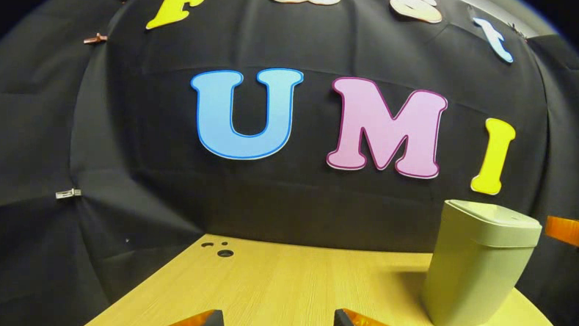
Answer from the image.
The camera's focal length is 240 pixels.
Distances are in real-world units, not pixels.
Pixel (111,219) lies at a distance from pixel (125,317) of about 44.9 centimeters.
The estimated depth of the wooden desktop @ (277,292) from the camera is 49.1 centimeters.
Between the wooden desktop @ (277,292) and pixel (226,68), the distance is 73.5 centimeters.
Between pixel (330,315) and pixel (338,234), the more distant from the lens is pixel (338,234).
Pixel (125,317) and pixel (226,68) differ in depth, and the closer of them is pixel (125,317).
